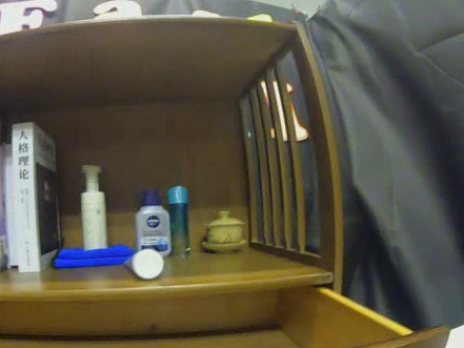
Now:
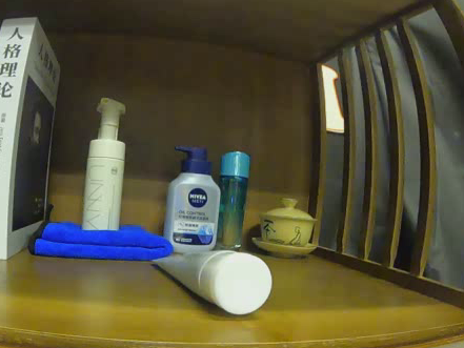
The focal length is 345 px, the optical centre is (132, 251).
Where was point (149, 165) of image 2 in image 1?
[126, 200]
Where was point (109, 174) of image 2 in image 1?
[96, 214]
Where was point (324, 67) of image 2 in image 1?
[243, 103]
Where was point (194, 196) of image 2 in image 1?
[150, 220]
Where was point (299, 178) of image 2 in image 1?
[236, 190]
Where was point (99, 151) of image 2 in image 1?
[87, 200]
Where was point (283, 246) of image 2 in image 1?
[221, 245]
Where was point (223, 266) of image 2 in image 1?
[138, 257]
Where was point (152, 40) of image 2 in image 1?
[114, 108]
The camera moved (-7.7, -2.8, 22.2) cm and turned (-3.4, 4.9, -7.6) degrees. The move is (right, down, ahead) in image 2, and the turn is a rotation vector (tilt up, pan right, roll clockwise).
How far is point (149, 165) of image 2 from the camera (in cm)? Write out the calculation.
In image 1: (126, 200)
Lens distortion: too large to triangulate
Depth by eye ≈ 46.9 cm
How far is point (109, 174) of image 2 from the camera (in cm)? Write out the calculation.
In image 1: (96, 214)
Lens distortion: too large to triangulate
Depth by eye ≈ 37.6 cm
